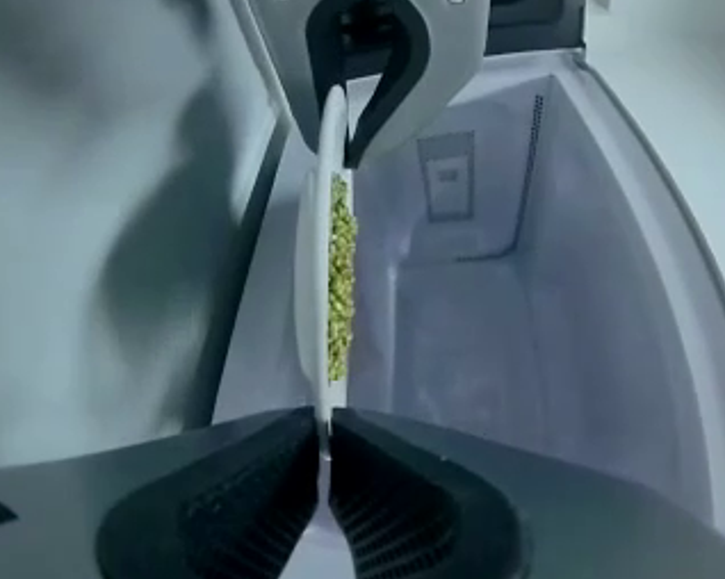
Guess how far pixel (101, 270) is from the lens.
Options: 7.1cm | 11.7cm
11.7cm
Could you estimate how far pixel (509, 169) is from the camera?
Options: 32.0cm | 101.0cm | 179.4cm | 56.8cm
32.0cm
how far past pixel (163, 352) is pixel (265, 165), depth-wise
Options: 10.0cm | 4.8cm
10.0cm
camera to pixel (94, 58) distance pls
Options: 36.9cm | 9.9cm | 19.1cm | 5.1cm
9.9cm
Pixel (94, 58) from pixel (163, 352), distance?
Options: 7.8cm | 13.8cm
13.8cm
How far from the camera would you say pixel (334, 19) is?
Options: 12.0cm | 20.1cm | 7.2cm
12.0cm
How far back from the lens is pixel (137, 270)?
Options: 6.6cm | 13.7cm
13.7cm
